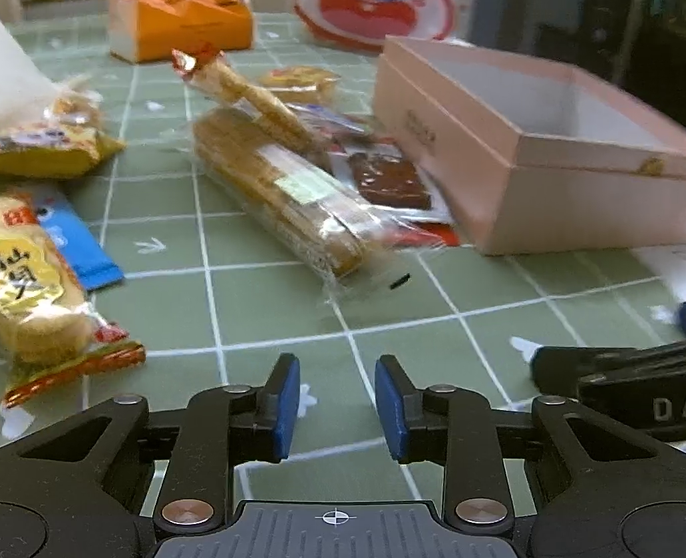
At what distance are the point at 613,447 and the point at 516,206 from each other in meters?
0.174

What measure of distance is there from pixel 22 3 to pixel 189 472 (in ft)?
4.935

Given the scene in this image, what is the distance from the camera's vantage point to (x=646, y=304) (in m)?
0.235

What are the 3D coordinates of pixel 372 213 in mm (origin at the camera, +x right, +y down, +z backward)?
(13, -28, -209)

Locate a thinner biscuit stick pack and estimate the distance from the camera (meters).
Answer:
(245, 94), 0.239 meters

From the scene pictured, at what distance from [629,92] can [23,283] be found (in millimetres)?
2489

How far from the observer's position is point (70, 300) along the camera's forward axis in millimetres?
150

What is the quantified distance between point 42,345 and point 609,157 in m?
0.270

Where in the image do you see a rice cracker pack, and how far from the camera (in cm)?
(29, 297), 14.2 cm

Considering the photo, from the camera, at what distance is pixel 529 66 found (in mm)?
396

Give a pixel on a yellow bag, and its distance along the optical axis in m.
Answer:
[42,144], 0.216 m

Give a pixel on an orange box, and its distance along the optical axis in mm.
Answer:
(182, 17), 458 mm

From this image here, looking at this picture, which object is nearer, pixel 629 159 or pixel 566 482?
pixel 566 482

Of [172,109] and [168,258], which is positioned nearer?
[168,258]

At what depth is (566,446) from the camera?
79 millimetres

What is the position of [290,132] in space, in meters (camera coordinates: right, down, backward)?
(-0.027, -0.076, -0.251)

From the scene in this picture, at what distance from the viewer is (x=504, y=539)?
0.059 meters

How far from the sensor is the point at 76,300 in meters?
0.152

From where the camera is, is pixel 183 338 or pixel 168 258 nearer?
pixel 183 338

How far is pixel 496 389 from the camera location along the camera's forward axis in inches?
7.18

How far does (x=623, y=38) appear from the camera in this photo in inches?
73.58
